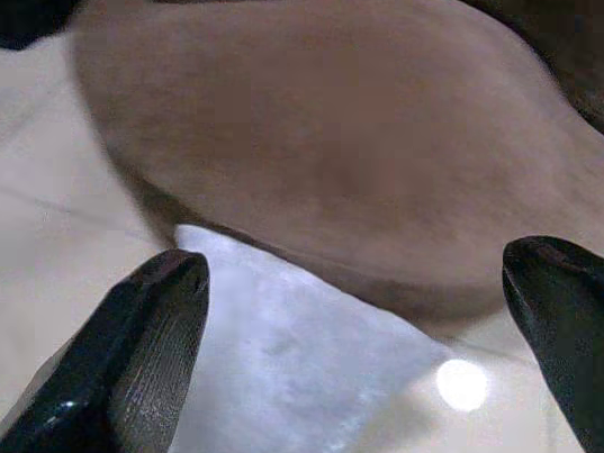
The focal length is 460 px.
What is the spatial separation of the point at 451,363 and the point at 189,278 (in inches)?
31.28

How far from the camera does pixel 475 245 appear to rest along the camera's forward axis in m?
0.482

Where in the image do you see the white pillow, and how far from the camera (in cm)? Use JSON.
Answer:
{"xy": [288, 392], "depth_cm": 45.8}

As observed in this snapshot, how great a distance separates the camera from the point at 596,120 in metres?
0.583

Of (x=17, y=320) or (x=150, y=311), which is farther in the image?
(x=17, y=320)

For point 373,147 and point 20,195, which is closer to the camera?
point 373,147

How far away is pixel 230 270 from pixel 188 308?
36.0 centimetres

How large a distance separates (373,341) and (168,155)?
0.966ft

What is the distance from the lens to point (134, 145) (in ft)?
1.694

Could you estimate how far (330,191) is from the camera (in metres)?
0.480

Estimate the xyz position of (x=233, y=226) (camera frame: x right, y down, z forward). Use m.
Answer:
(-0.075, -0.001, 0.504)

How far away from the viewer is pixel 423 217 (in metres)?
0.477

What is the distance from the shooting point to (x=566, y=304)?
0.078 meters

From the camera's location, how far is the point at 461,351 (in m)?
0.809

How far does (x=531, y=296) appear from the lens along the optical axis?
0.091 metres

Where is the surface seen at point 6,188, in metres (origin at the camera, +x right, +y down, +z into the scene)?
(-0.581, -0.076, 0.912)

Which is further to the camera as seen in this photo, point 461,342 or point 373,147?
point 461,342

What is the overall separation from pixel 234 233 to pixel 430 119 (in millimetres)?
260
